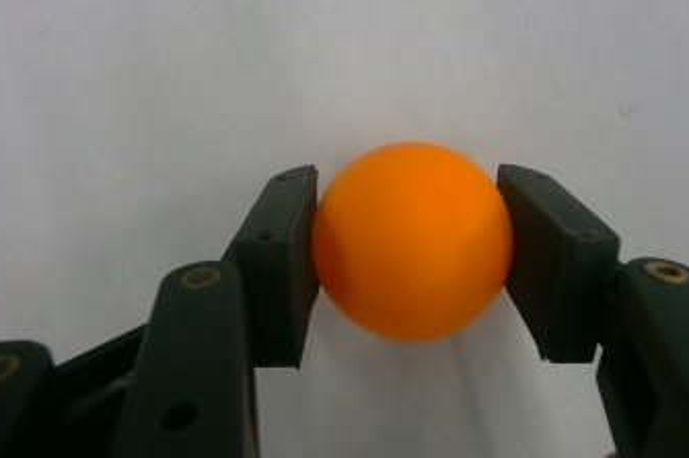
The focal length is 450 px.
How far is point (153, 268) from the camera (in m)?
0.11
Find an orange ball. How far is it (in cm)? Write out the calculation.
Location: (410, 226)
Opposite edges: (313, 241), (511, 241)
Apparent span = 511 - 313 = 198 px
True span: about 4.0 cm
Distance from the camera = focal length * true span / apparent span = 450 * 4.0 / 198 = 9.1 cm
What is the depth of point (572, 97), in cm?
11.6
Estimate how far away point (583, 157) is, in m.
0.12
